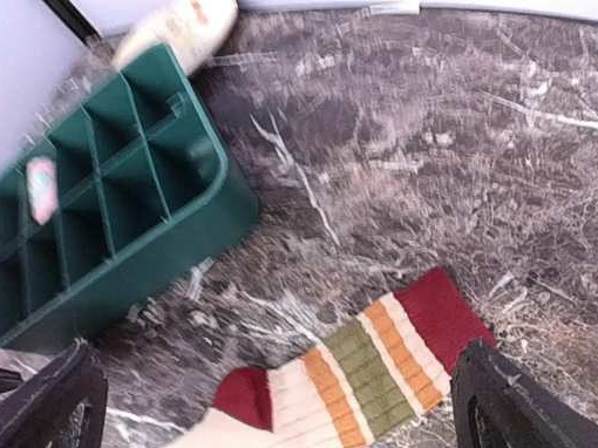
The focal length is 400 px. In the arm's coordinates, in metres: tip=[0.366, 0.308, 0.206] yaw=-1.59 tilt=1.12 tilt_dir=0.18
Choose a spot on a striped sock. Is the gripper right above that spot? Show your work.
Striped sock: pixel (306, 413)
Going straight down, the gripper lands at: (383, 417)
Offset right in the image ~ -0.053 m
Offset up in the image ~ 0.008 m
Image right, in the arm's axes = (cos(yaw), sin(yaw)) = (cos(-1.59), sin(-1.59)) = (-0.019, -1.000)
Image up, in the arm's axes = (-sin(yaw), cos(yaw)) = (1.000, -0.019)
Move = offset right * image right + offset up * image up = -0.053 * (-0.019, -1.000) + 0.008 * (1.000, -0.019) = (0.009, 0.053) m
Goal = tip + move = (0.366, 0.308) + (0.009, 0.053) = (0.375, 0.361) m
Length of the move = sqrt(0.009**2 + 0.053**2) = 0.054 m
Lined up (within 0.02 m)? 0.054 >= 0.02, so no
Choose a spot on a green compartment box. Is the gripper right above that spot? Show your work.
Green compartment box: pixel (121, 196)
Going straight down, the gripper lands at: (383, 417)
Offset right in the image ~ -0.217 m
Offset up in the image ~ 0.201 m
Image right, in the arm's axes = (cos(yaw), sin(yaw)) = (cos(-1.59), sin(-1.59)) = (-0.019, -1.000)
Image up, in the arm's axes = (-sin(yaw), cos(yaw)) = (1.000, -0.019)
Move = offset right * image right + offset up * image up = -0.217 * (-0.019, -1.000) + 0.201 * (1.000, -0.019) = (0.205, 0.213) m
Goal = tip + move = (0.366, 0.308) + (0.205, 0.213) = (0.571, 0.521) m
Length of the move = sqrt(0.205**2 + 0.213**2) = 0.296 m
Lined up (within 0.02 m)? 0.296 >= 0.02, so no
